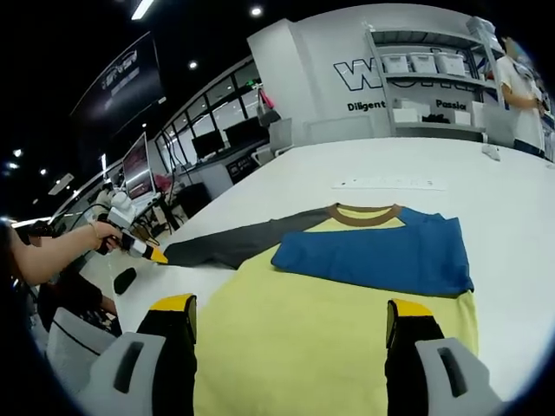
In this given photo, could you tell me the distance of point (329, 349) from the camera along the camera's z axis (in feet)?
0.482

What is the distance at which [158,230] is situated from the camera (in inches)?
119.58

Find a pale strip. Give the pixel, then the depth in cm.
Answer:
[390,185], 38.7 cm

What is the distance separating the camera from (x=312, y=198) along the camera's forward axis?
439mm

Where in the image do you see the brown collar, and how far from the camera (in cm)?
[364,214], 31.6 cm

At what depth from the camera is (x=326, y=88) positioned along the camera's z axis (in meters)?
2.045

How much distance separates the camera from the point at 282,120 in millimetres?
2083

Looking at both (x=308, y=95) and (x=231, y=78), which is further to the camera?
(x=231, y=78)

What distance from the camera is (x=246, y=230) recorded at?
397 mm

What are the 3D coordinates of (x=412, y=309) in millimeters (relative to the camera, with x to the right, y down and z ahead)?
(71, 53, 77)

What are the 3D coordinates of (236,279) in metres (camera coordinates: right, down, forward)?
(-0.082, 0.100, 0.273)

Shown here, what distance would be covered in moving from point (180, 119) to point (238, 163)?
3819mm

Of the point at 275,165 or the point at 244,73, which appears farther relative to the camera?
the point at 244,73

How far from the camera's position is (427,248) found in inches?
7.91

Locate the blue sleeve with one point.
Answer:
(373,252)

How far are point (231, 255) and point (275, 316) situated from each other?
16.0 centimetres

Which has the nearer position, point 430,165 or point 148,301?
point 148,301

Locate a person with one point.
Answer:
(525, 87)

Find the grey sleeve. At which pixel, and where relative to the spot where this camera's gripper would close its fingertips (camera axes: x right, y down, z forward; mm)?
(233, 243), offset (-123, -2, 237)

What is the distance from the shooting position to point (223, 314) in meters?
0.219

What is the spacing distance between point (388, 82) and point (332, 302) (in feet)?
8.682

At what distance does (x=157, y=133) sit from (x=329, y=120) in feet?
21.284
